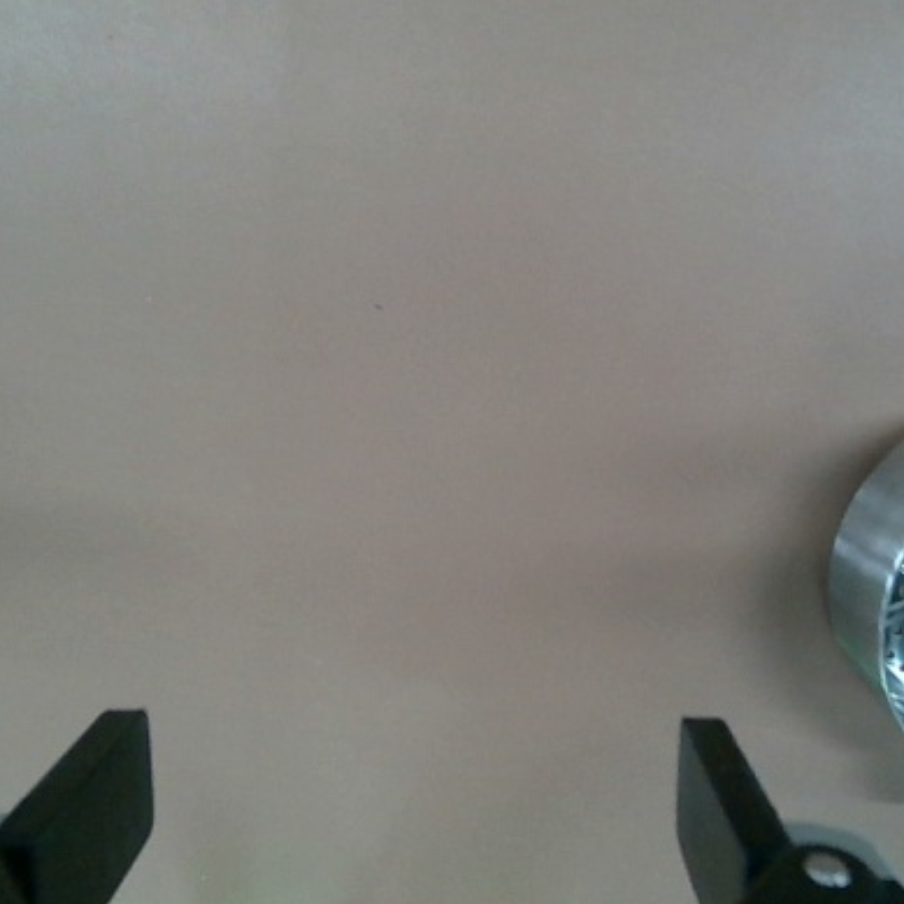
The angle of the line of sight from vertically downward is 16°.
